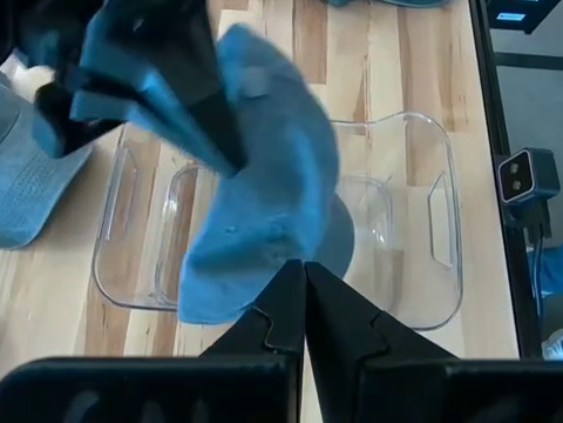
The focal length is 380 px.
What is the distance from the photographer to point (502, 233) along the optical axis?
39.4 cm

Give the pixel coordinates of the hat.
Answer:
(263, 201)

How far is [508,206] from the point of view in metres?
0.391

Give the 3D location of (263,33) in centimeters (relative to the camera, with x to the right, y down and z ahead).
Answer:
(-2.2, -21.6, 46.1)

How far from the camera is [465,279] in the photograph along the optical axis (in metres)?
0.376

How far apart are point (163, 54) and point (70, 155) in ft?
0.848

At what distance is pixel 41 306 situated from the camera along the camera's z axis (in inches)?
13.71

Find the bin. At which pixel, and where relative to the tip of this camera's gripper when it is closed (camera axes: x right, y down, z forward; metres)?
(432, 212), offset (0.148, -0.019, 0.287)

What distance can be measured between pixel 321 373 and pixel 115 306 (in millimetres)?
319

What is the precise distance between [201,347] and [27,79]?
359 mm

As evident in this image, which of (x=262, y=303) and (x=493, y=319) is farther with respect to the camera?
(x=493, y=319)

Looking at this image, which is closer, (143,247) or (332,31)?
(143,247)

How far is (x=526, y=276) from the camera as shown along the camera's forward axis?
37.9 cm

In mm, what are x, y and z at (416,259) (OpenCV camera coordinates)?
(135, 47, 380)

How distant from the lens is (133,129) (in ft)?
1.350

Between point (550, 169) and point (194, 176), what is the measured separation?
0.347m

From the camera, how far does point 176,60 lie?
6.33 inches

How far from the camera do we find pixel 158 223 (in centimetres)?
37.9

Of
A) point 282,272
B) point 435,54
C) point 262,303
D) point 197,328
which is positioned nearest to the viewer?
point 262,303
